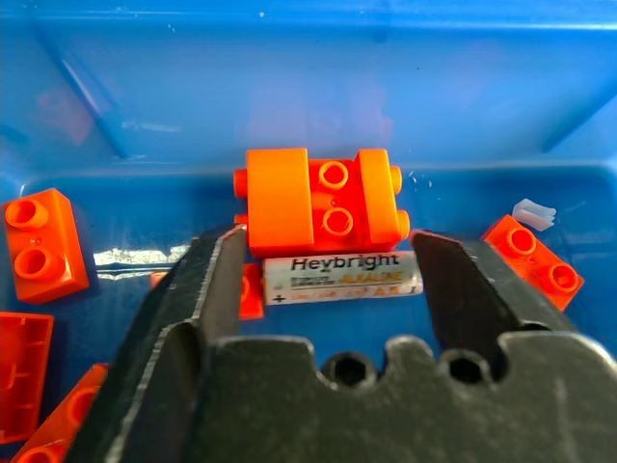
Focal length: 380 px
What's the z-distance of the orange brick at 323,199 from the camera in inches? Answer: Approximately 4.5 in
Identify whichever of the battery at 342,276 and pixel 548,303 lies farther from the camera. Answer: The battery at 342,276
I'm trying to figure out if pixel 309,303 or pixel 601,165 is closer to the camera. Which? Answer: Pixel 309,303
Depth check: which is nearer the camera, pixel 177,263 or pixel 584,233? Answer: Pixel 177,263
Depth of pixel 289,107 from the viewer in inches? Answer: Approximately 4.1 in
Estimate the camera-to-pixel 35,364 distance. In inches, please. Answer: Approximately 4.2 in
